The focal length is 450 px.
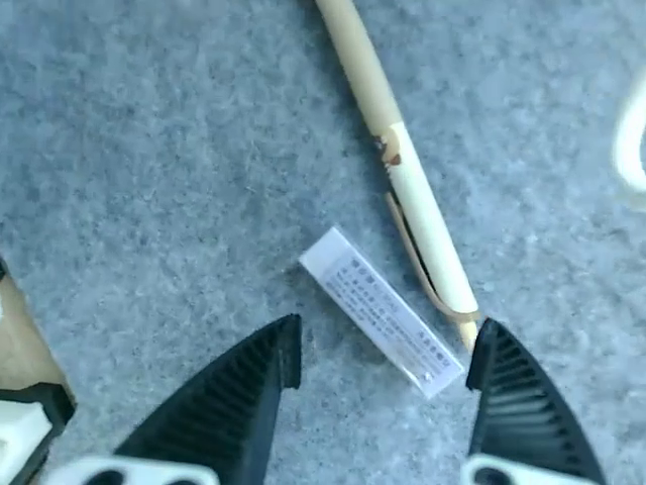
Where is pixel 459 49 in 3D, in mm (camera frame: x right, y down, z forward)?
(40, -63, 148)

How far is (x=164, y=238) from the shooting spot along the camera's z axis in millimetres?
148

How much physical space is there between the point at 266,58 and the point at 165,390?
113 mm

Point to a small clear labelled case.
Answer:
[381, 310]

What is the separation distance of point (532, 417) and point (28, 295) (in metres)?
0.150

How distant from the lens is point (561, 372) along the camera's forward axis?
155 mm

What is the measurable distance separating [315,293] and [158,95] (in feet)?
0.265

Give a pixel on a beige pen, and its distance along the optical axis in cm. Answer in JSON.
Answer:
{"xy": [404, 182], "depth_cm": 14.1}

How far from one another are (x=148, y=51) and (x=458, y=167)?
0.106m

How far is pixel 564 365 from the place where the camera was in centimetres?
15.5

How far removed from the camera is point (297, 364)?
0.404ft

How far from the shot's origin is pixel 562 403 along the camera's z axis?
94 millimetres

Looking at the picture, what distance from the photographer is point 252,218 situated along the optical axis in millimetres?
148

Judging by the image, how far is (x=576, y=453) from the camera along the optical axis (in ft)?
0.266

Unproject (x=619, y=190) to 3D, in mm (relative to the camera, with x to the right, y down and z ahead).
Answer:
(95, -18, 152)

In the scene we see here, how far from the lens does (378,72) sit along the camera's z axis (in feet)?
0.456
